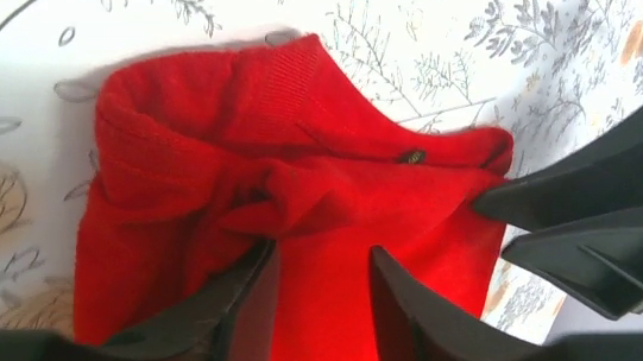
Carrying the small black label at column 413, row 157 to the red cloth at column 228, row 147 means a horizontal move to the left in the frame.
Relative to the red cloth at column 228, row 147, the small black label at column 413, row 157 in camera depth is farther.
